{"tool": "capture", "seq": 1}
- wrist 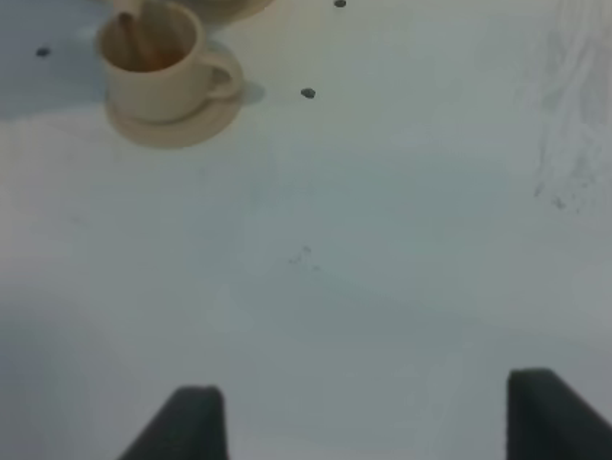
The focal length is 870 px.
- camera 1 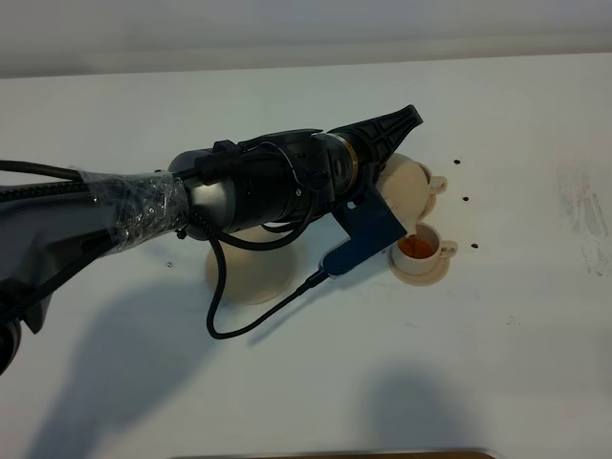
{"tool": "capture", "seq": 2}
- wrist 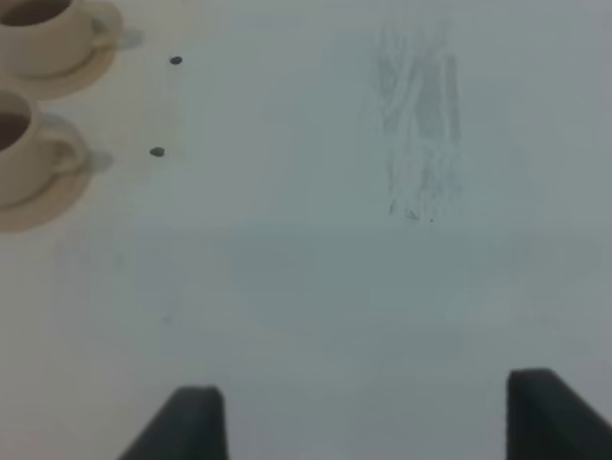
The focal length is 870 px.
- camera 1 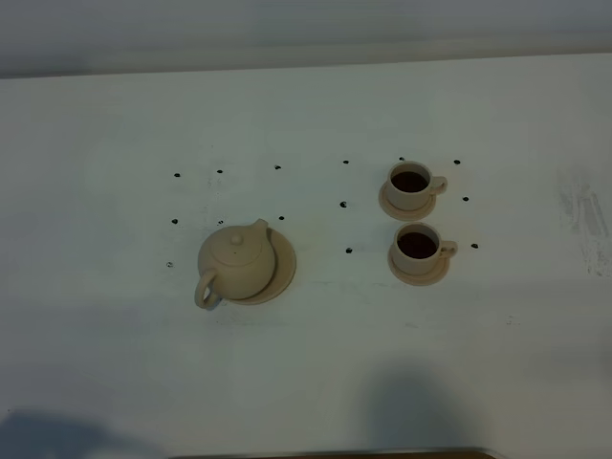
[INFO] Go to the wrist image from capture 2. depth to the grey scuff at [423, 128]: 483 millimeters
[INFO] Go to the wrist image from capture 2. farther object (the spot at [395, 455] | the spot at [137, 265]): the spot at [137, 265]
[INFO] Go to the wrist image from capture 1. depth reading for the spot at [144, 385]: 388 millimeters
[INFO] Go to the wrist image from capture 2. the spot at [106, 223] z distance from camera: 457 millimeters
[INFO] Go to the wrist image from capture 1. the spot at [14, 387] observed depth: 392 millimeters
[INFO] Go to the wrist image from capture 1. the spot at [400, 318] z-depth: 397 millimeters
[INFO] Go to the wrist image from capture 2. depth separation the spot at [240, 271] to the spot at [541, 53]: 79 millimeters
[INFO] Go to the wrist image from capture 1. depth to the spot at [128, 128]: 465 millimeters
